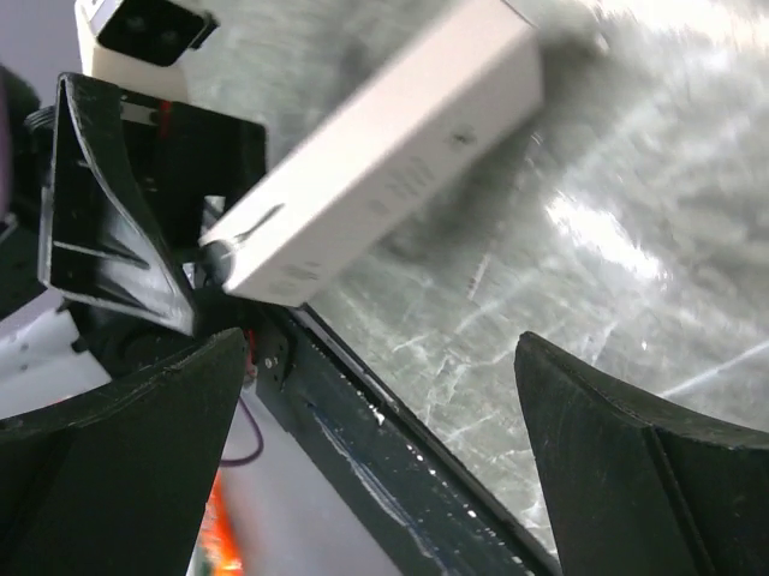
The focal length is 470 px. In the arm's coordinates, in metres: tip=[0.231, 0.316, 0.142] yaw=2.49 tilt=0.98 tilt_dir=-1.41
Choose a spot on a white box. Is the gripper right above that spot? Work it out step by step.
White box: at (463, 84)
Spot straight below the gripper: (577, 275)
Offset right in the image ≈ -0.022 m
Offset up in the image ≈ 0.085 m
Image right, in the arm's axes = (cos(yaw), sin(yaw)) = (cos(2.49), sin(2.49)) = (-0.795, 0.606)
Image up, in the arm's axes = (-sin(yaw), cos(yaw)) = (-0.606, -0.795)
Move = offset right · image right + offset up · image up = -0.022 · (-0.795, 0.606) + 0.085 · (-0.606, -0.795) = (-0.034, -0.081) m
Target = tip + move = (0.231, 0.316) + (-0.034, -0.081) = (0.197, 0.235) m
Distance to move = √((-0.034)² + (-0.081)²) = 0.088 m
Lined up (within 0.02 m)? 0.088 ≥ 0.02, so no
